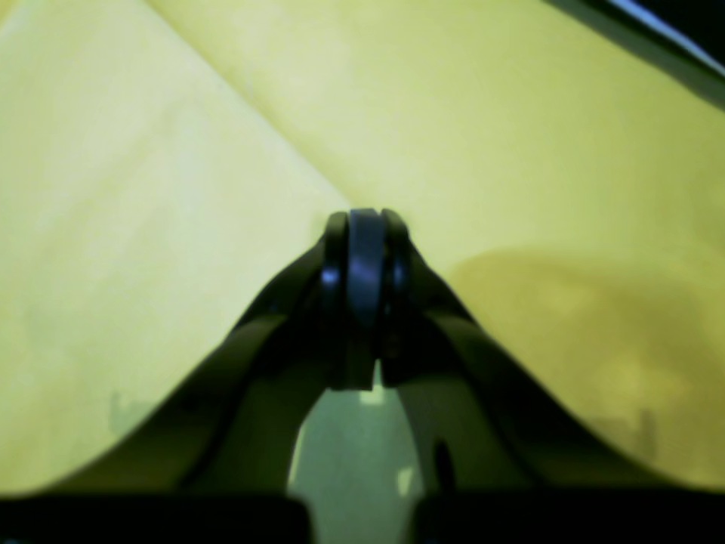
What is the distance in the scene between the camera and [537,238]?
0.141 metres

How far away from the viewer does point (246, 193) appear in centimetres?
15.5

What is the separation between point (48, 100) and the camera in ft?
0.565

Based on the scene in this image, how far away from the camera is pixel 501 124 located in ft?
0.485

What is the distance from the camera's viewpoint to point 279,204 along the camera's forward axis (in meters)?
0.152

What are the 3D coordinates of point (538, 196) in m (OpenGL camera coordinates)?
(0.061, 0.026, -0.143)

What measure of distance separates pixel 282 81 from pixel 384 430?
13.7cm

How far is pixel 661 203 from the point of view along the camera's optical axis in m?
0.136

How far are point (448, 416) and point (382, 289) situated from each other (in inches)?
1.35

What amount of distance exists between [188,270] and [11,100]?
11.6 cm

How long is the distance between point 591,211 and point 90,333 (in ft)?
0.618

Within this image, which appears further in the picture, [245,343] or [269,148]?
[269,148]

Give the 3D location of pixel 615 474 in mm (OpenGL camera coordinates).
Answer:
(31, -25, -51)

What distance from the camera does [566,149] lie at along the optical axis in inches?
5.64

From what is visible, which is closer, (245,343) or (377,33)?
(245,343)

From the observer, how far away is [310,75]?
161mm

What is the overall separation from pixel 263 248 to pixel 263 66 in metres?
0.075

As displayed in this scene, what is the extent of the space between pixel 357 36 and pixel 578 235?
0.111m

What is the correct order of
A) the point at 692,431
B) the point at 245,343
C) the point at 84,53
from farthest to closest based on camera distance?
the point at 84,53 > the point at 692,431 > the point at 245,343

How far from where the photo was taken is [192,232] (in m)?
0.156

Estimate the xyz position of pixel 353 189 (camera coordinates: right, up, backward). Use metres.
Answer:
(-0.003, 0.031, -0.152)

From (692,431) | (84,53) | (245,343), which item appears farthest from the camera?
(84,53)

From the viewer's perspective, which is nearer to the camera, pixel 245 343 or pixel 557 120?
pixel 245 343
